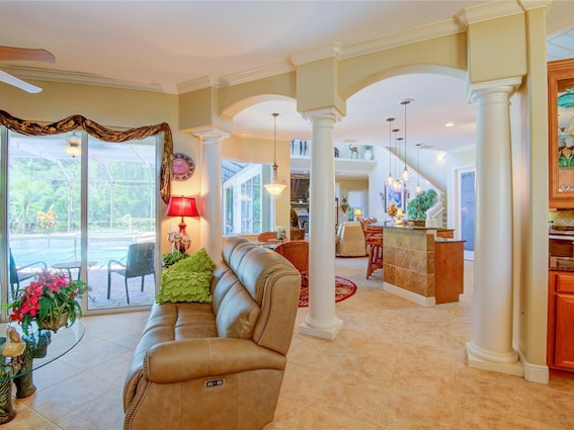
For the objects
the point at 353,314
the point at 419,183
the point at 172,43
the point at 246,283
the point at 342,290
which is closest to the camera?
the point at 246,283

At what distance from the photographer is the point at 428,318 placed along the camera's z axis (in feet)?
12.1

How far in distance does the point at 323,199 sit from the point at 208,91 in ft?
7.22

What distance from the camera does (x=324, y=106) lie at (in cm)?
307

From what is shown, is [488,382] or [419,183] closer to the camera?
[488,382]

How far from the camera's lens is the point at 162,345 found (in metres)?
1.54

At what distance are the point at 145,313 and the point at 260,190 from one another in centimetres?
407

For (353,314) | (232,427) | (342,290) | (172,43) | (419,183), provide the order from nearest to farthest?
(232,427) → (172,43) → (353,314) → (342,290) → (419,183)

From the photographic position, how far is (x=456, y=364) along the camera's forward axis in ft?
8.44

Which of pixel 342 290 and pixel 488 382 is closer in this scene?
pixel 488 382

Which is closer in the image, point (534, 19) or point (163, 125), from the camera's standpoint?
point (534, 19)

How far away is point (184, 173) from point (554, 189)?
403 centimetres

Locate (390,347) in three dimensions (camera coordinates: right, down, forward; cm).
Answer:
(100, 128, 291)

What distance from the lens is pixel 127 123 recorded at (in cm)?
403

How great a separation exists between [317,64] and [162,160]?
2.38 m

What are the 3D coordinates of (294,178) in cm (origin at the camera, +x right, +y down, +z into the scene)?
(32, -168, 1381)

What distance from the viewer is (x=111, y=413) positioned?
1949mm

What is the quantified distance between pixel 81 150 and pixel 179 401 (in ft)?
12.1

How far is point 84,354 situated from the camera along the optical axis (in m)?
2.77

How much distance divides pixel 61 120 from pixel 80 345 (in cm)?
269

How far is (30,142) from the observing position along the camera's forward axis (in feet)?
12.4

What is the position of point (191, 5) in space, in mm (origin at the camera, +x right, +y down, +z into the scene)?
(-788, -1734, 2482)

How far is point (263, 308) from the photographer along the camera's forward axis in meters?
1.67
